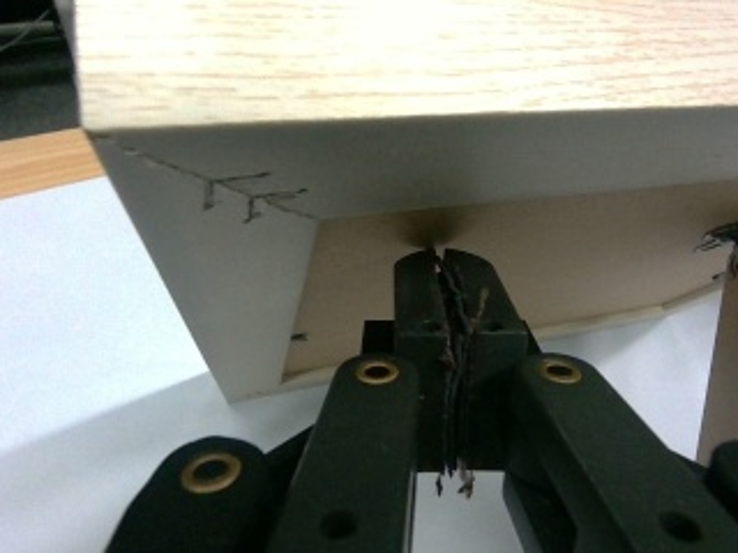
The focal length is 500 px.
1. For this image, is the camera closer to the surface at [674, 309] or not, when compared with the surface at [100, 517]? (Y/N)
N.
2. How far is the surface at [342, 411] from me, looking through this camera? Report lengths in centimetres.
6.5 centimetres.
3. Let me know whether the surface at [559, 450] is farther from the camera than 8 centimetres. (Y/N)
N.
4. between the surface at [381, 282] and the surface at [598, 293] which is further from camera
The surface at [598, 293].
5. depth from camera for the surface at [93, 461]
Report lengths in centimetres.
20.8 centimetres.
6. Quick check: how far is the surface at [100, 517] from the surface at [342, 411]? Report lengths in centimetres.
17.9 centimetres.
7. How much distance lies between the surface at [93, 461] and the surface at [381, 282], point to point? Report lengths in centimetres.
15.7 centimetres.
